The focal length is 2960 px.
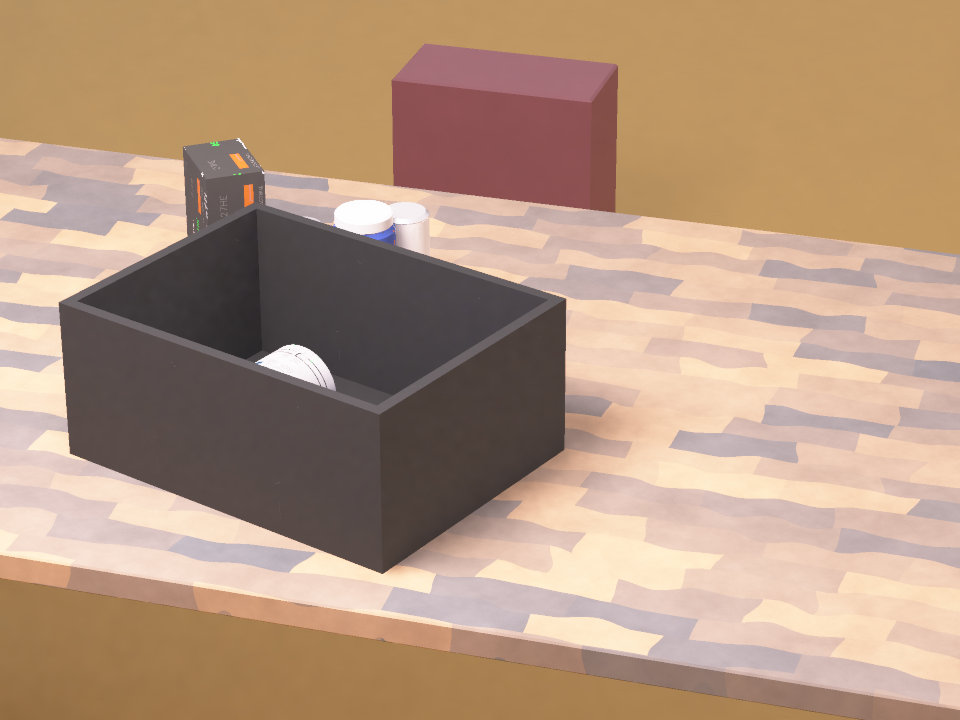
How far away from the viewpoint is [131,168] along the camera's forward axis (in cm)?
363.9

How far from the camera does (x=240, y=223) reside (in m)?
3.099

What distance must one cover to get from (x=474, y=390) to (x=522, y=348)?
8.0cm

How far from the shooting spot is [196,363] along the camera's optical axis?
9.275 ft

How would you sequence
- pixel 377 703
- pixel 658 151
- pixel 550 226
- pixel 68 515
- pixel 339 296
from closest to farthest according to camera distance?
1. pixel 68 515
2. pixel 339 296
3. pixel 550 226
4. pixel 377 703
5. pixel 658 151

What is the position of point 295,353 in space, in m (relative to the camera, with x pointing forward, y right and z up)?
(2.993, -0.186, 0.007)

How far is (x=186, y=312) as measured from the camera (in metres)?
3.065

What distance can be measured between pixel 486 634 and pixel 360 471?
0.195 metres

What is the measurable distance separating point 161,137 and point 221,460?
3152mm

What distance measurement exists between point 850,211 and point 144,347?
294.2 centimetres

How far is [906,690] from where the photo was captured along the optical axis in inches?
102.51

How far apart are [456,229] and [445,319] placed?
47.8 cm

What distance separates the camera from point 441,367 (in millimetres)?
2788

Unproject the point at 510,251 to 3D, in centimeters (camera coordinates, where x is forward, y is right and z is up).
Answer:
(342.1, 3.5, 12.5)

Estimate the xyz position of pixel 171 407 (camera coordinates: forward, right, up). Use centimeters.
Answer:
(287.2, -29.9, -4.6)

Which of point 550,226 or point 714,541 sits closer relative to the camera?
point 714,541

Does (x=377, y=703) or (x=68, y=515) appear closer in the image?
(x=68, y=515)

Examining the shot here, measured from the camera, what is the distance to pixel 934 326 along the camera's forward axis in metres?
3.245

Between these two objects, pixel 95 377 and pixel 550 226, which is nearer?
pixel 95 377

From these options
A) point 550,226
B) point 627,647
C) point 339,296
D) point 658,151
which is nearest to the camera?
point 627,647

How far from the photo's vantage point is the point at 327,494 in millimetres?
2786

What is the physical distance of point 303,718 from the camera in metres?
4.090

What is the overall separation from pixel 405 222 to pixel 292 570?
0.529m
